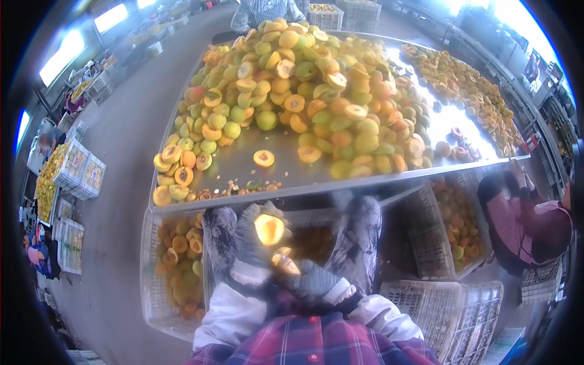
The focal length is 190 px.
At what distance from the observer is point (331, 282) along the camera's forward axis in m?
0.315

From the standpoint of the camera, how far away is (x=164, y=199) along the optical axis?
1.486 ft

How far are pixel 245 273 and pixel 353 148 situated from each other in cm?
40.3

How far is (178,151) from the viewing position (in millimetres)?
477

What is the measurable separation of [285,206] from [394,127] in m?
0.609

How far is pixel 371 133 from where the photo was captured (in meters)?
0.462

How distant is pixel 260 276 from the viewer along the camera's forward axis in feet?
0.993

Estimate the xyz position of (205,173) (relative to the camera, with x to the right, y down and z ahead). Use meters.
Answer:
(-0.312, -0.049, 0.558)

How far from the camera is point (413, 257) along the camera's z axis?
79.3 cm

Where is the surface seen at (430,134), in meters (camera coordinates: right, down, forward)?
(0.507, -0.212, 0.584)

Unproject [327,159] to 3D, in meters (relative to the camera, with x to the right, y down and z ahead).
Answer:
(0.082, -0.089, 0.567)

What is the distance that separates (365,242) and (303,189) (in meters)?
0.198

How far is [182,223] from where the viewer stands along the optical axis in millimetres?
649

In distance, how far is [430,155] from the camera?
0.531 metres

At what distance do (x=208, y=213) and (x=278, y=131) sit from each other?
34.2 centimetres

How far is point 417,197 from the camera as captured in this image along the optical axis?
74.5 centimetres
